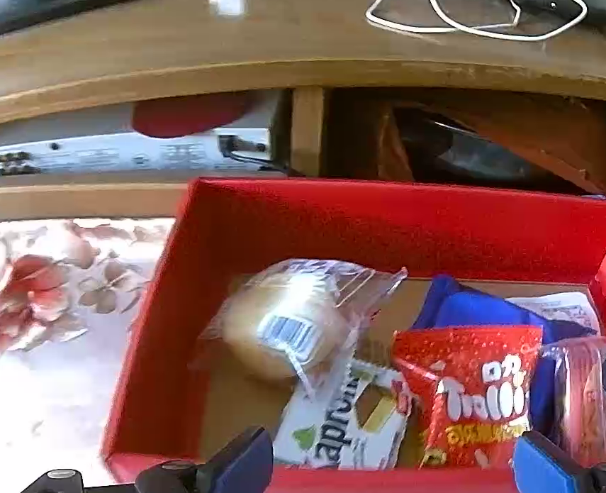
Is pixel (20, 391) nearer to the camera than pixel (110, 195), or the other way round? Reply in plain English. Answer: Pixel (20, 391), by the look of it.
Give the 3D distance separating pixel (20, 391) and pixel (559, 384). Reply in plain English. Answer: roughly 12 in
Could you tell me how far apart pixel (66, 319) and pixel (110, 195) really are? Reply in plain English. Answer: It comes to 3 in.
Pixel (493, 401) vs pixel (74, 273), which is nearer the lens? Reply in plain English. Answer: Pixel (493, 401) is nearer.
